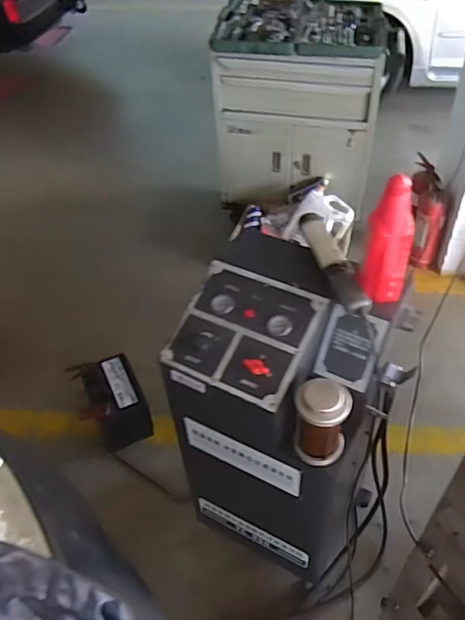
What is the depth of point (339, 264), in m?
1.07
